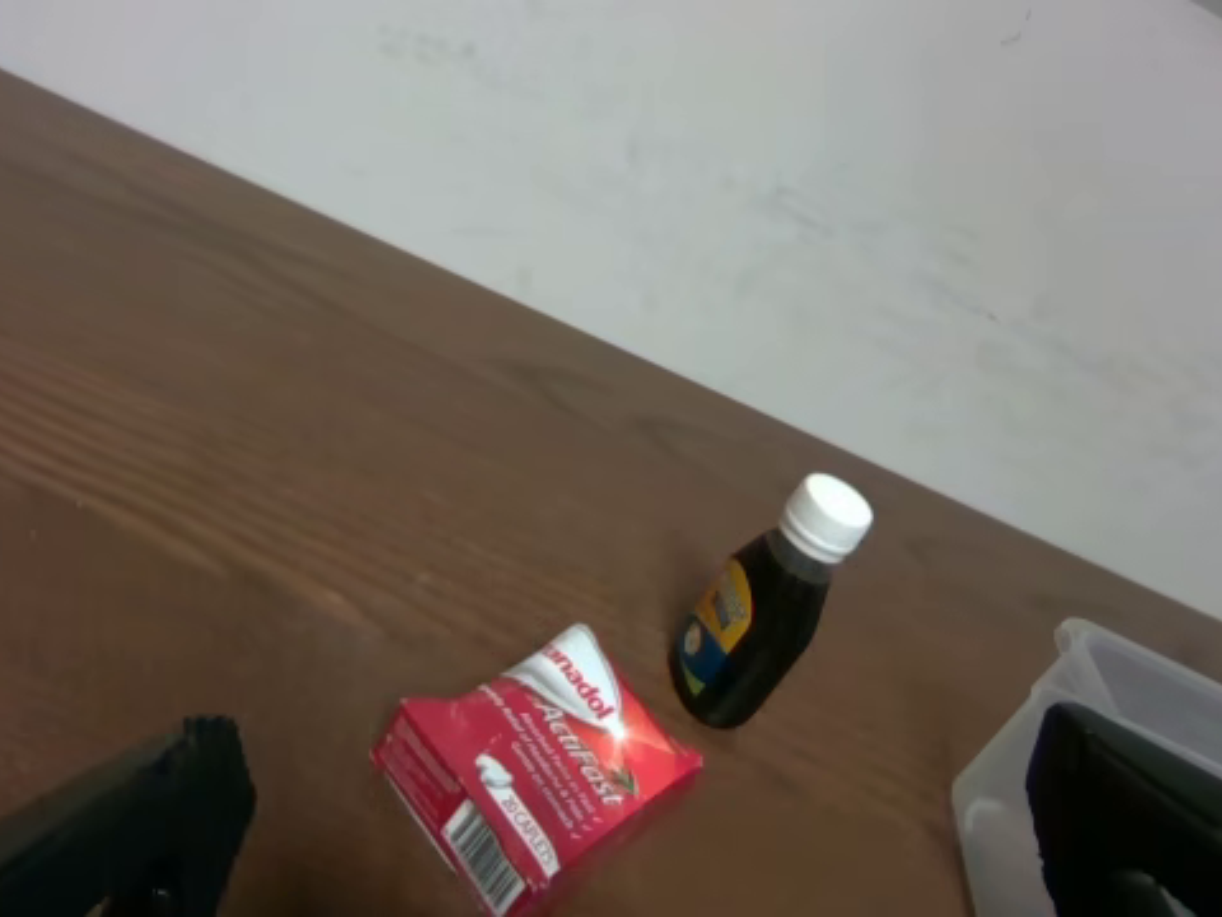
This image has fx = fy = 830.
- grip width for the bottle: 41 mm
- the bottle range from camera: 324 mm
